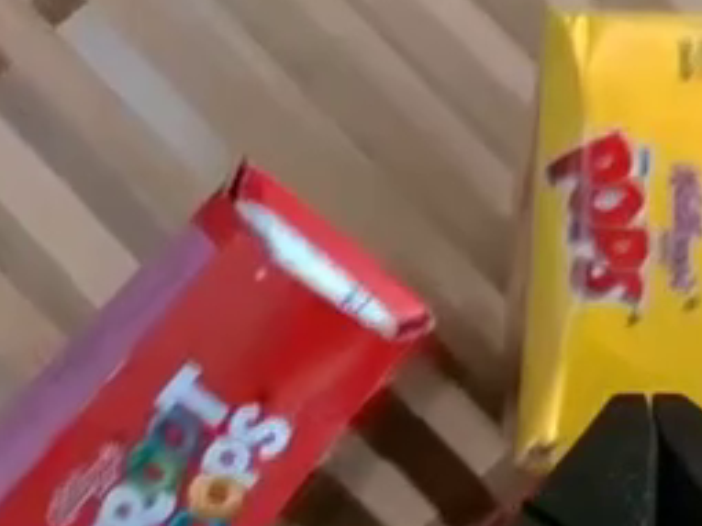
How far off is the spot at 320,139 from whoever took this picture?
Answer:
26.0 cm.
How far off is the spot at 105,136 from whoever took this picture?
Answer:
26.9 cm.
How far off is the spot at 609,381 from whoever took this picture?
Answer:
10.8 cm.
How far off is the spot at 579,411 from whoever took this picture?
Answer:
10.8 cm.
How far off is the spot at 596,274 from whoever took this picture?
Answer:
11.0 cm.
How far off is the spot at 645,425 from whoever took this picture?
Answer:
8.9 cm.
